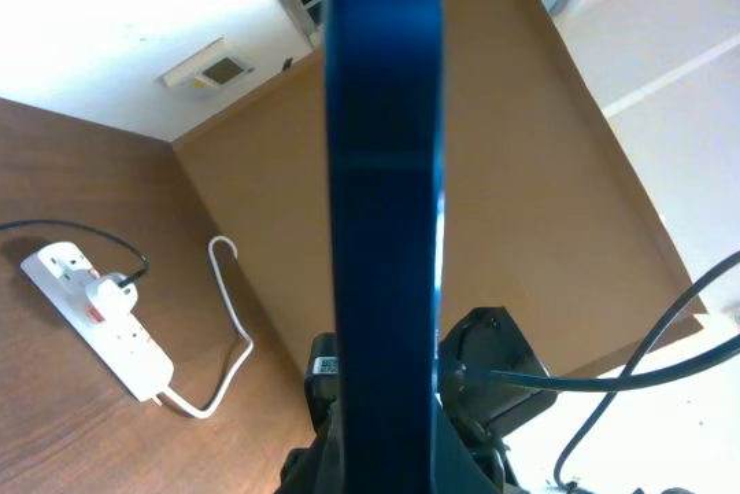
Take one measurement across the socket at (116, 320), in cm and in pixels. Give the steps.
Physical size ≈ 20.6 cm
Edges: (50, 245), (169, 381)
Size in the image = √((169 − 50)² + (381 − 245)²) = 181 px
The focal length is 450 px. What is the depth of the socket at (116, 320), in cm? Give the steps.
Distance from the camera = focal length × physical size ÷ size in the image = 450 × 20.6 ÷ 181 = 51.2 cm
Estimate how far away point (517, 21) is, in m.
0.826
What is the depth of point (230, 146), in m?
0.956
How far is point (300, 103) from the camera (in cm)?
94.7
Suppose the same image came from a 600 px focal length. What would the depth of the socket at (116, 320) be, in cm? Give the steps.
Distance from the camera = focal length × physical size ÷ size in the image = 600 × 20.6 ÷ 181 = 68.3 cm
